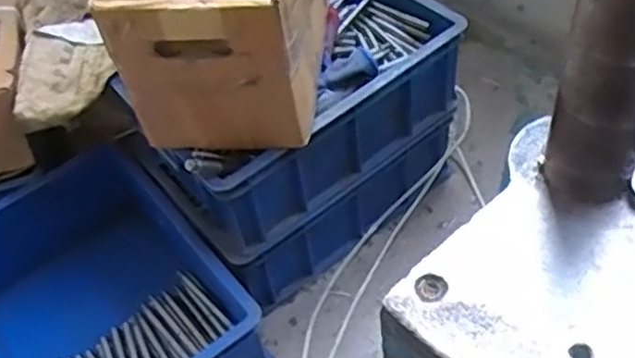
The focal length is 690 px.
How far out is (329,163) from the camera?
86.4 centimetres

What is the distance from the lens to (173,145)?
805 millimetres

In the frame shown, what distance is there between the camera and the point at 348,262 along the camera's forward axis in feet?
3.32

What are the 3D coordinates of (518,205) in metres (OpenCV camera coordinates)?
(0.149, 0.020, 0.508)

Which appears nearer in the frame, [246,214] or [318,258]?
[246,214]

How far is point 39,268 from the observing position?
1.04m

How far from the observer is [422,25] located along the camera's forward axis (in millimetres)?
962

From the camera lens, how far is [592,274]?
0.47m

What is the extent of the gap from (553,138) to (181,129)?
44.0 cm

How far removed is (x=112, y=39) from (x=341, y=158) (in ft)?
1.07

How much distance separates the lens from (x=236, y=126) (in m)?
0.78

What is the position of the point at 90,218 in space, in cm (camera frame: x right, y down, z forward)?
(-33.4, 5.8, 103.1)

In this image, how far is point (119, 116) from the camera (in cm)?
101.1

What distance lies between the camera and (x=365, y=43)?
96.2cm

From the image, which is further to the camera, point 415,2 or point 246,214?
point 415,2

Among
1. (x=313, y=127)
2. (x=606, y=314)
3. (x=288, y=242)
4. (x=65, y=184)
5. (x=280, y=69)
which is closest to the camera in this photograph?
(x=606, y=314)

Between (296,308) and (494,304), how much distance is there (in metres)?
0.54

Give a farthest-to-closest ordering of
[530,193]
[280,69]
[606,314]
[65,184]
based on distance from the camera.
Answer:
[65,184]
[280,69]
[530,193]
[606,314]

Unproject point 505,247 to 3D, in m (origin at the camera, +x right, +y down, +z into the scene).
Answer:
(0.133, 0.048, 0.488)

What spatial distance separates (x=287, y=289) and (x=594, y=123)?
59.9 cm

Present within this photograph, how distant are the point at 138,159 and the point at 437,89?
0.43 metres

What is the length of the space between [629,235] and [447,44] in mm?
451

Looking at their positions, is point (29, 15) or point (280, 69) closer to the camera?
point (280, 69)
